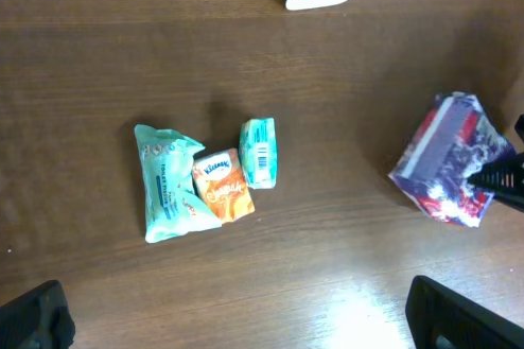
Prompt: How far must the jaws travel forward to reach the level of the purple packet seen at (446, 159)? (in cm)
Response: 29.3 centimetres

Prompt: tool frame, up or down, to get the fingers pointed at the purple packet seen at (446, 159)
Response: down

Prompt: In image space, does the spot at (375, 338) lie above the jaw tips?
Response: no

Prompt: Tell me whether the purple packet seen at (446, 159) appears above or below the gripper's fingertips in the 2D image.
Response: above

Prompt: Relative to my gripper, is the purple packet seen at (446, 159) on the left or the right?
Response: right

